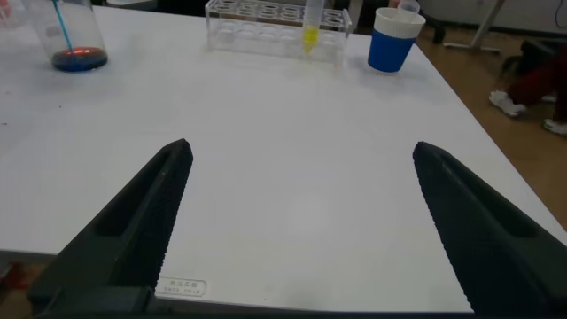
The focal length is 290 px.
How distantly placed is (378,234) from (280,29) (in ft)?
1.453

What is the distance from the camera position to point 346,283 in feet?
0.737

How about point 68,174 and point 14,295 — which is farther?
point 14,295

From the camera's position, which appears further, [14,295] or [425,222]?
[14,295]

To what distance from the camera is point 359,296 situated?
0.218m

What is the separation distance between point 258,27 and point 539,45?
2708mm

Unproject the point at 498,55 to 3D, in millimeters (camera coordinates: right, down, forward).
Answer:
(2040, -1007, 2672)

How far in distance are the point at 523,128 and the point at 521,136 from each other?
0.098 meters

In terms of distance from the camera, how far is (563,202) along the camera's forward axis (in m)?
1.348

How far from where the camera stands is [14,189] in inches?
10.25

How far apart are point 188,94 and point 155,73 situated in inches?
3.10

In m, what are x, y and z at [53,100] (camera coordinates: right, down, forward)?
(-0.290, -0.079, 0.362)

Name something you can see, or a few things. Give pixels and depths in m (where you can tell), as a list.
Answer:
- beaker [73,40]
- table [292,177]: 0.303 m
- yellow-green tube [311,25]: 0.469 m
- cup [393,40]: 0.448 m
- rack [275,21]

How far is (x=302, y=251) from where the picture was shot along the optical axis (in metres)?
0.241

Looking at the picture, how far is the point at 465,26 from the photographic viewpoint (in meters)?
3.243

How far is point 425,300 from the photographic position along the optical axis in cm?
22.0

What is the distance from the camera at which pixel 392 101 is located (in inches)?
17.07

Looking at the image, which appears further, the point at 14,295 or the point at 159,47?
the point at 14,295
